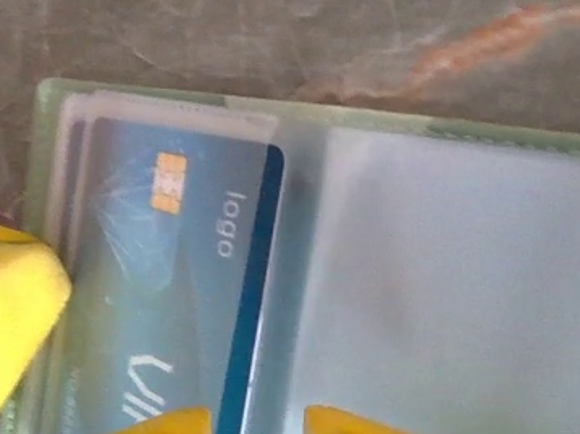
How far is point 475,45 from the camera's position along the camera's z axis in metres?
0.101

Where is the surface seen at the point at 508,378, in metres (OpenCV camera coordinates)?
(0.031, 0.023, 0.093)

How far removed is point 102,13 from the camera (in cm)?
15.1

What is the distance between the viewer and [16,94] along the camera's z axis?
0.560 ft

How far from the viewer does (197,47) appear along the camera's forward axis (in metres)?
0.133

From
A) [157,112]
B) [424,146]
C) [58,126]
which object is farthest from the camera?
[58,126]

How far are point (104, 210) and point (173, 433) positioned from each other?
0.077m

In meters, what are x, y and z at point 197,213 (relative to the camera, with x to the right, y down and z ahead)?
(-0.019, -0.001, 0.127)

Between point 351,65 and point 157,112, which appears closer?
point 351,65

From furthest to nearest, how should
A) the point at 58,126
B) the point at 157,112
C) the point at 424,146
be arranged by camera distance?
the point at 58,126 → the point at 157,112 → the point at 424,146

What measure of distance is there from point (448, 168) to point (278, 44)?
0.143 ft

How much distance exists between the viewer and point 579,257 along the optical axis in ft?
0.292

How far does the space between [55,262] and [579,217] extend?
0.332 feet

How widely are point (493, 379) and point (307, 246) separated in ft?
0.121

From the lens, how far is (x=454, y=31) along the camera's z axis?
0.337 ft

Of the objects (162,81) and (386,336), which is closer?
(386,336)

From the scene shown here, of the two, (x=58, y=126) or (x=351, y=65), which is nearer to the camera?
(x=351, y=65)

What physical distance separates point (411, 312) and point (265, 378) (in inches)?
1.22

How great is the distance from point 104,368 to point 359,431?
0.080m

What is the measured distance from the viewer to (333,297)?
0.108 m

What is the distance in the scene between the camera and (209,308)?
12.3 cm

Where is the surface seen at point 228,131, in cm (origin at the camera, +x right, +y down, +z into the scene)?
(-1.2, -1.7, 12.4)

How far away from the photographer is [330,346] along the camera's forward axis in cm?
10.9
